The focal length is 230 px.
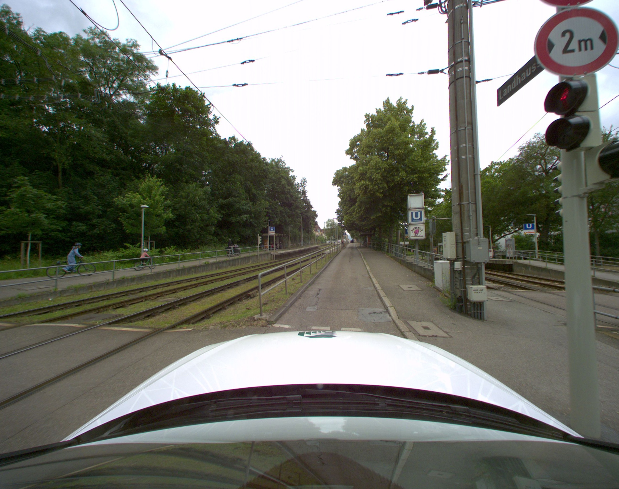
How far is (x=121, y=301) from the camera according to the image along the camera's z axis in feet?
24.0

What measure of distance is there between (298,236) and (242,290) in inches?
1723

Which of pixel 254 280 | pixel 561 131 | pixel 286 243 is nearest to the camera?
pixel 561 131

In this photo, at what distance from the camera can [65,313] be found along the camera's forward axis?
20.4ft

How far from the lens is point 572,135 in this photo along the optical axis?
179 centimetres

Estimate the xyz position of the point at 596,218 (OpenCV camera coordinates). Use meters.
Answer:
(26.95, -2.30, 22.06)

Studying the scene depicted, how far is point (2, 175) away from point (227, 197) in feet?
57.1

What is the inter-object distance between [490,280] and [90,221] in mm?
31708

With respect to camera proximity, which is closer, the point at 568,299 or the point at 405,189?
the point at 568,299

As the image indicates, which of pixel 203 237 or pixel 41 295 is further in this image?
pixel 203 237

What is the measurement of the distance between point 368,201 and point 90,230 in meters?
23.7

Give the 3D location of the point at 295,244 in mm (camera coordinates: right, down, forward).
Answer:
(-4292, 401, 53506)

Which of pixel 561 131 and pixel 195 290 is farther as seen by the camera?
pixel 195 290

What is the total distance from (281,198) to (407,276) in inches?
1347

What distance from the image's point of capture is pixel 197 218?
72.6ft

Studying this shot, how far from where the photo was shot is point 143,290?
9756mm

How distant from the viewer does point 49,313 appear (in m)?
6.16

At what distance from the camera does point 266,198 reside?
134 ft

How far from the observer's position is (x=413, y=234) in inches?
485

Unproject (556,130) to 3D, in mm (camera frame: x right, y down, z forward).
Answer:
(1973, -908, 1884)

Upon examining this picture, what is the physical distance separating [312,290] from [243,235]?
27212 mm

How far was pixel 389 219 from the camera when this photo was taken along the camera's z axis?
2061cm

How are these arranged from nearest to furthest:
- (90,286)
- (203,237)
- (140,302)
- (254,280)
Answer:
(140,302)
(90,286)
(254,280)
(203,237)
